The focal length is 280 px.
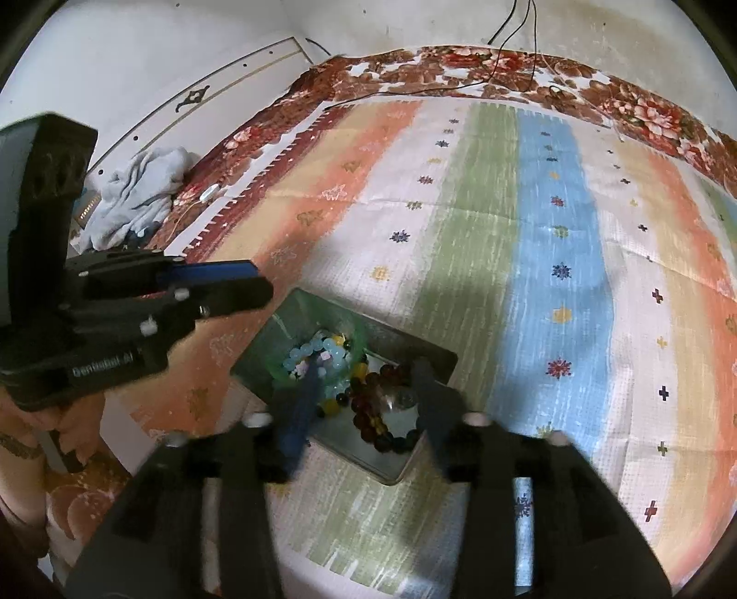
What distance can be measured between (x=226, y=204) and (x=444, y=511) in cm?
56.5

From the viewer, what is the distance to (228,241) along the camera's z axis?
0.399 metres

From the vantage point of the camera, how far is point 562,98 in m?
0.483

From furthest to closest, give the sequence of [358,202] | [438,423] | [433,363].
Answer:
[358,202], [433,363], [438,423]

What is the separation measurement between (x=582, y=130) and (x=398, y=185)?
0.461m

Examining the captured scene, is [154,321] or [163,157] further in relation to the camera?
[163,157]

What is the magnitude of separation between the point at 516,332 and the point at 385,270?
0.150 meters

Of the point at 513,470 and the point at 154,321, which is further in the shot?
the point at 154,321

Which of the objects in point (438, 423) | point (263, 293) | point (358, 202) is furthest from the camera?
point (358, 202)

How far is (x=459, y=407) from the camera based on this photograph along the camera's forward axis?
8.5 cm

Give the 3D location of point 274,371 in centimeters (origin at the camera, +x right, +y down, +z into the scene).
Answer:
(-8.1, 6.3, 22.9)

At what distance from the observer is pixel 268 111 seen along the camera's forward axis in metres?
0.742

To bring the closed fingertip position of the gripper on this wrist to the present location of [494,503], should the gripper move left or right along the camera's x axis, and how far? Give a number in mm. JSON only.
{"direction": "right", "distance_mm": 26}

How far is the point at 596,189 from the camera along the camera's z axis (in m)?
0.299

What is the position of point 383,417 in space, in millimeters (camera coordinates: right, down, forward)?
(12, 97, 217)

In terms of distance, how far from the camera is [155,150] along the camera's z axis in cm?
50.5

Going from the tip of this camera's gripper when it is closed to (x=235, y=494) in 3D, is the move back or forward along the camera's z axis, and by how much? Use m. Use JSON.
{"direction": "back", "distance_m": 0.081}

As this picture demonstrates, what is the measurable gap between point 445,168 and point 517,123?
0.802 ft

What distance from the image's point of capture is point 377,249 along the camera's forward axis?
32.3cm

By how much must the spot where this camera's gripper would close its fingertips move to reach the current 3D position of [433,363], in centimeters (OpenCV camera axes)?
(4.4, 0.8, 5.9)

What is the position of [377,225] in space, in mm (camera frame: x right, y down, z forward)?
(11, -92, 347)

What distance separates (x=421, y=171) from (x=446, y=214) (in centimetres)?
10.8

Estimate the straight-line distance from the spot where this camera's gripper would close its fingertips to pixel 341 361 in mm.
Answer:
122

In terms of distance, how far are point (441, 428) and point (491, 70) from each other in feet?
3.188

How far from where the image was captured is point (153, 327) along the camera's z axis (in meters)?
0.080

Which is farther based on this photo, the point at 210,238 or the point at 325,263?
the point at 210,238

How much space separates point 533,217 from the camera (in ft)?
0.981
